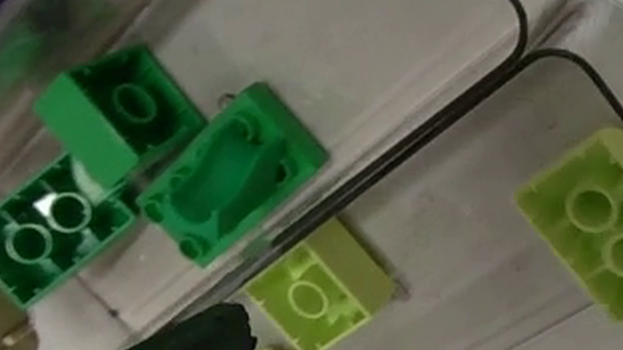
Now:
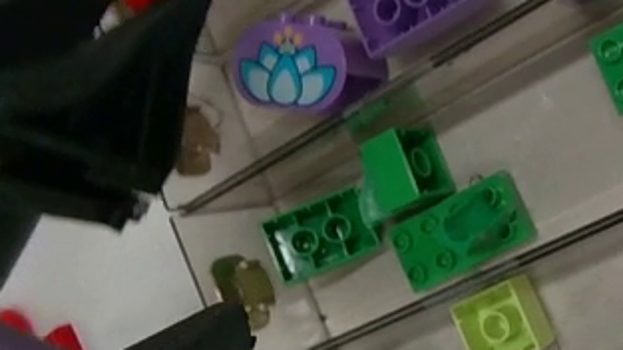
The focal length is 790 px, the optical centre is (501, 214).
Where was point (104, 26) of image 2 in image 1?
out of view
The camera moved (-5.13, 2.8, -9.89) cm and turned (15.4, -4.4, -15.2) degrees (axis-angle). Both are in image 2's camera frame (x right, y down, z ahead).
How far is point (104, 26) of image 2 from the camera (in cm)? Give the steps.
Same point in image 1: out of view, so can't triangulate
Estimated depth ~ 31.7 cm
